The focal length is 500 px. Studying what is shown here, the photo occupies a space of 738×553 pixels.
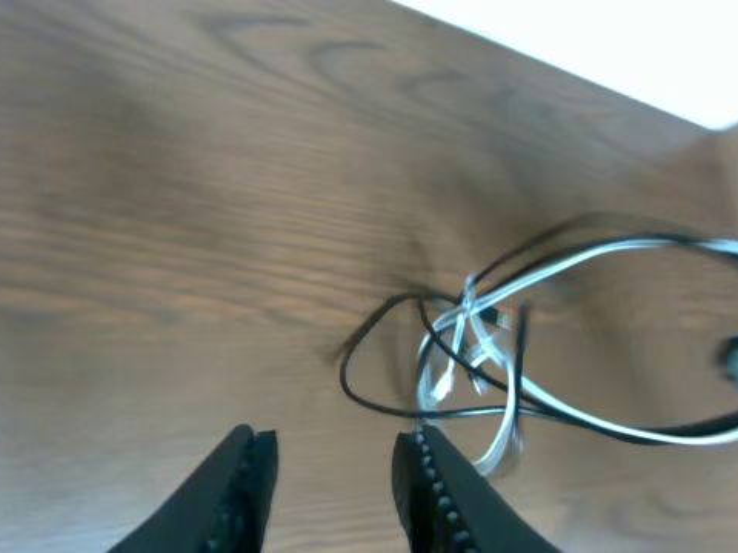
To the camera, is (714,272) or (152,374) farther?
(714,272)

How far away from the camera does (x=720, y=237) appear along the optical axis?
2.698ft

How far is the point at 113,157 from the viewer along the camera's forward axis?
1.096 feet

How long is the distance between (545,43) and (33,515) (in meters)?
0.692

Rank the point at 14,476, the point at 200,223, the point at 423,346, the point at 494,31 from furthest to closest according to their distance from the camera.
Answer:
the point at 494,31 → the point at 423,346 → the point at 200,223 → the point at 14,476

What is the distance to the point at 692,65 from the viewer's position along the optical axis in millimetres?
715

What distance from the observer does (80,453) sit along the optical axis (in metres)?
0.284

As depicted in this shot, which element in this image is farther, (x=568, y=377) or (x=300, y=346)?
(x=568, y=377)

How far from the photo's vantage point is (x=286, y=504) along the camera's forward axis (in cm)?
34.5

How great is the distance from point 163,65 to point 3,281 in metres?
0.197

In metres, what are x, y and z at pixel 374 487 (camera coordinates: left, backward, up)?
(-0.004, -0.385, -0.163)

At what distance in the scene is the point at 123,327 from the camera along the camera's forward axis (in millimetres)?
313

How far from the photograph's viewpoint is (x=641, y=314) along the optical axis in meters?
0.646

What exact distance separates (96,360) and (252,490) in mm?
261

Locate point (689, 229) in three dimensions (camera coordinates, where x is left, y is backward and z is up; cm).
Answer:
(-47.8, -77.3, 7.0)

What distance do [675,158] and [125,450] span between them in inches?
33.81

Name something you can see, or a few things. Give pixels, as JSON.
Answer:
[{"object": "black cords", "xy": [345, 374]}]

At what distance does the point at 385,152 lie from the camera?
0.474m
